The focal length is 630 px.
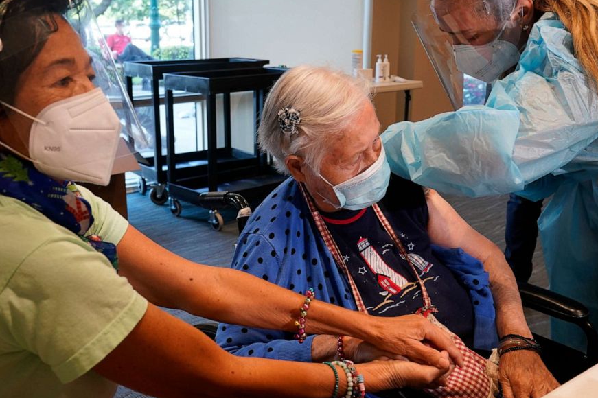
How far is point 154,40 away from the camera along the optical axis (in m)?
5.11

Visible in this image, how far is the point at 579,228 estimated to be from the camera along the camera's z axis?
5.64 feet

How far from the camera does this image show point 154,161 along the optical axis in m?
4.55

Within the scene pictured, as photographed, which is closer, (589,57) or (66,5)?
(66,5)

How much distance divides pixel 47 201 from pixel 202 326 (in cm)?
72

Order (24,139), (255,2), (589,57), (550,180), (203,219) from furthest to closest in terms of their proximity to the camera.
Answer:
(255,2), (203,219), (550,180), (589,57), (24,139)

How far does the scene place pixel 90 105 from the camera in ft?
3.10

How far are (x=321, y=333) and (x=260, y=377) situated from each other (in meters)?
0.36

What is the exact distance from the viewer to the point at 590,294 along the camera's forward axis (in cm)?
176

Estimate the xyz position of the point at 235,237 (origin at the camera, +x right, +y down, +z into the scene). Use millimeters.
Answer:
(-400, 239, 3978)

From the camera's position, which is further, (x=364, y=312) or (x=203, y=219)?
(x=203, y=219)

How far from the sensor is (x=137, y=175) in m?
4.99

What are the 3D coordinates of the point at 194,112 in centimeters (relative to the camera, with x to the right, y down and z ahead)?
(-89, -73, 541)

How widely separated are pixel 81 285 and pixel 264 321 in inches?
22.3

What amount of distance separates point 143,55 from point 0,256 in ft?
14.9

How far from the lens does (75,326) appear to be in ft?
2.62

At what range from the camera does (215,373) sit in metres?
0.93

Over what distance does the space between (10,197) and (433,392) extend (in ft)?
3.21

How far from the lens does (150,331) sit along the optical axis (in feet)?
2.81

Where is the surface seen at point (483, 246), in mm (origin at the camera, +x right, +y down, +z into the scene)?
(499, 127, 1707)

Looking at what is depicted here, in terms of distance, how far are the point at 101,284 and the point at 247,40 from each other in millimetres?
4803

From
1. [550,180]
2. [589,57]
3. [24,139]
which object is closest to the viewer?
[24,139]

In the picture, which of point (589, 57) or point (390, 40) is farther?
point (390, 40)
